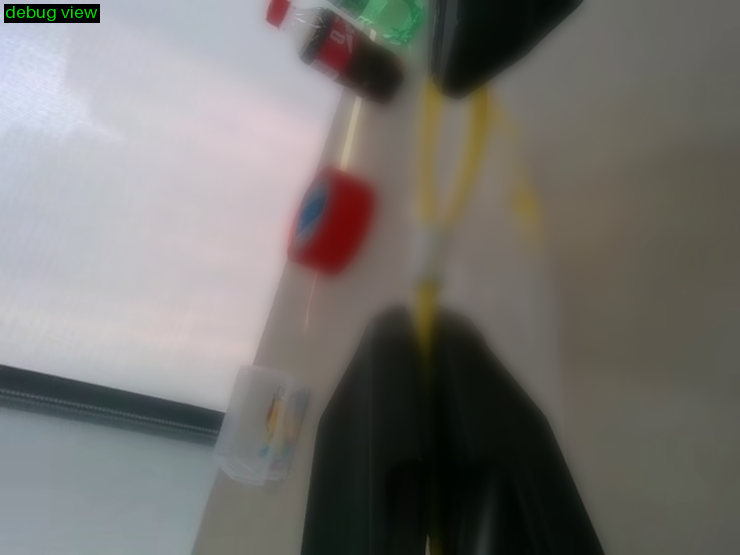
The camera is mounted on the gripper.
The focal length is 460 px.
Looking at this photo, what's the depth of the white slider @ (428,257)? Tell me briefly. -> 0.091 m.
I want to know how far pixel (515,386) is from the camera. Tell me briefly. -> That's 0.069 m.
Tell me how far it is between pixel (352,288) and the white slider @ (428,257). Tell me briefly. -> Best guess: 0.334 m.
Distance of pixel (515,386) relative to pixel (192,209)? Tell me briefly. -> About 0.792 m.
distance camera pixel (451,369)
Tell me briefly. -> The camera is 0.069 m from pixel (451,369).
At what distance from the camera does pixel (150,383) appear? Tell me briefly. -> The depth is 0.770 m.
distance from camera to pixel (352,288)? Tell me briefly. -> Close to 0.424 m.
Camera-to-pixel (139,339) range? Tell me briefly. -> Depth: 0.759 m.
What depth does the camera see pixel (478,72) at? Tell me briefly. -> 0.091 m or so.
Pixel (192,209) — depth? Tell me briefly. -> Looks like 0.777 m.
